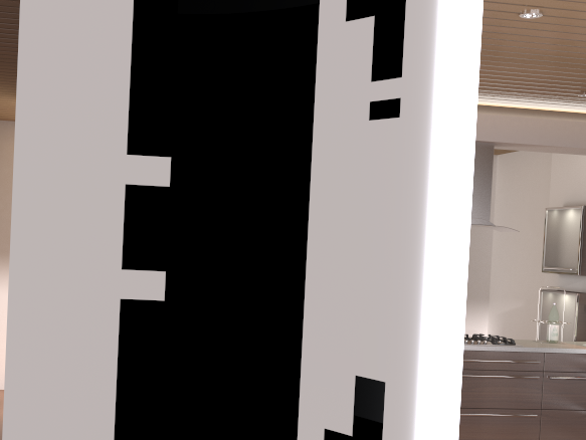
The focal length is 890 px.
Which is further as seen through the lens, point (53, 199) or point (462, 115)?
point (462, 115)

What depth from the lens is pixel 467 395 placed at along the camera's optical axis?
6678 mm

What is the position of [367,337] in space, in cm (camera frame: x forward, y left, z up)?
(294, -24, -39)

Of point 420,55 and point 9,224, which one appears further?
point 9,224

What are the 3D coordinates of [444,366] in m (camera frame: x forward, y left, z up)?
(3.03, -0.51, -0.49)

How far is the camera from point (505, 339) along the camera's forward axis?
22.8 feet

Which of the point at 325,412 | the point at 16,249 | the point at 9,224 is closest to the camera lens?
the point at 16,249

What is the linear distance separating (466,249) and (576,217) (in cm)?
520

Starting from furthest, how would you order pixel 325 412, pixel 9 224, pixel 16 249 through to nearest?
1. pixel 9 224
2. pixel 325 412
3. pixel 16 249

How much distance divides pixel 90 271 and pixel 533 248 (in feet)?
23.5

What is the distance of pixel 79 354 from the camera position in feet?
8.88

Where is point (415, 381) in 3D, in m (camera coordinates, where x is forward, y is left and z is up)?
(2.98, -0.41, -0.54)

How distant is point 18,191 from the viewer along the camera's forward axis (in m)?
2.67

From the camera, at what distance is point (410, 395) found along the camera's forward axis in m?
2.98

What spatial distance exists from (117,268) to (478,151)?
464 cm

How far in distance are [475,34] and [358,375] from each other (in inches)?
47.5

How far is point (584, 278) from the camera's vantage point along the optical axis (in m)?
8.02

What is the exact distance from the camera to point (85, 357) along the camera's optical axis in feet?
8.89

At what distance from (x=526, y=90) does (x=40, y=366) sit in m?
4.46

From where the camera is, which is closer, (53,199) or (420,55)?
(53,199)

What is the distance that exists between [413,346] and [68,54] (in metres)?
1.45

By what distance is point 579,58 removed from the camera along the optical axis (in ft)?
17.1

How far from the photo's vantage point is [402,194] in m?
2.98
